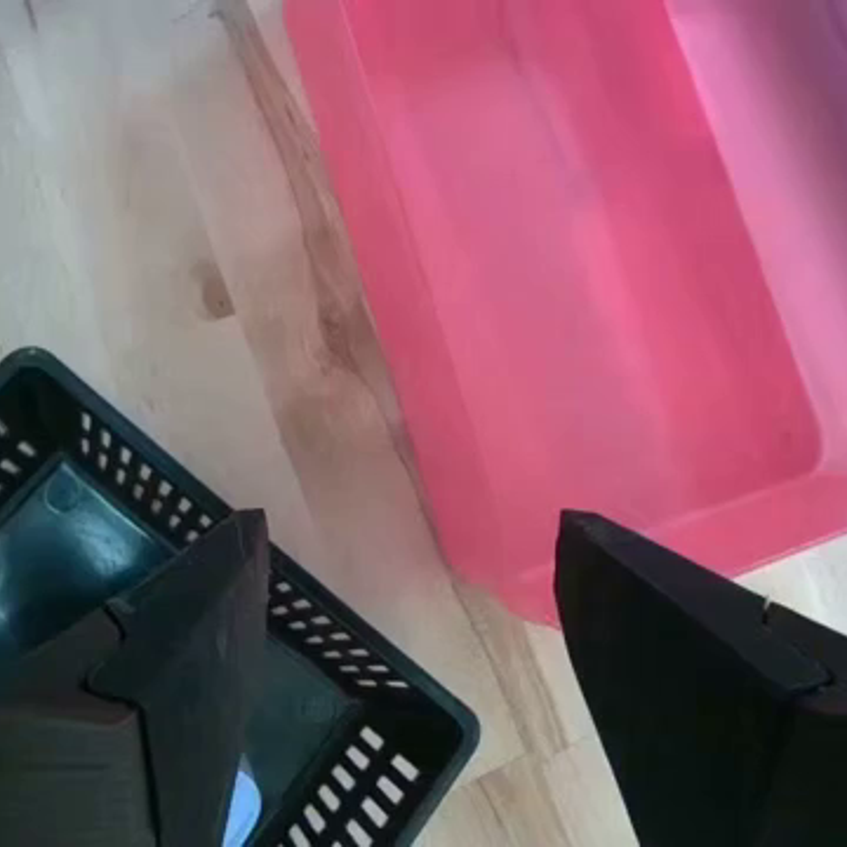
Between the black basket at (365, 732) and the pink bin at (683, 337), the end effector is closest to the black basket.
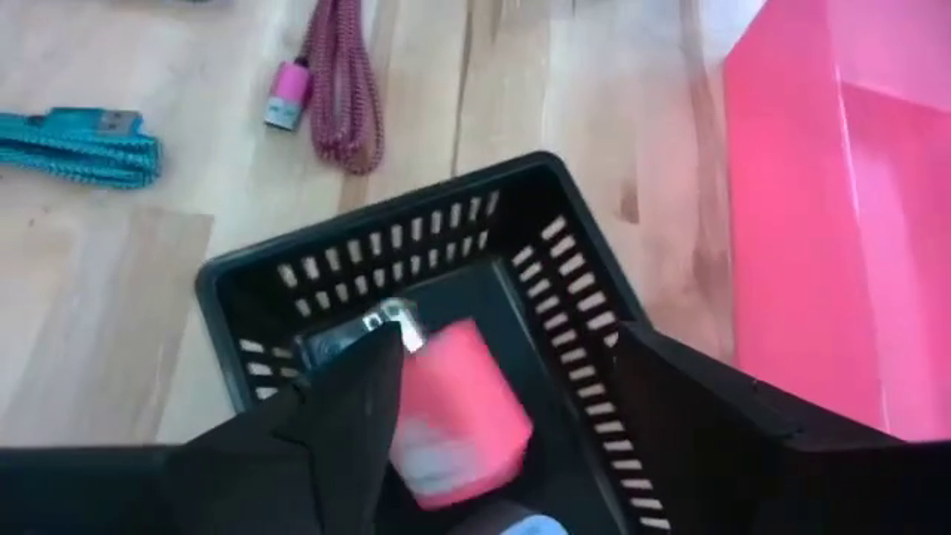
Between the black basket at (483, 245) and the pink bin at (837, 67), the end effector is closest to the black basket.
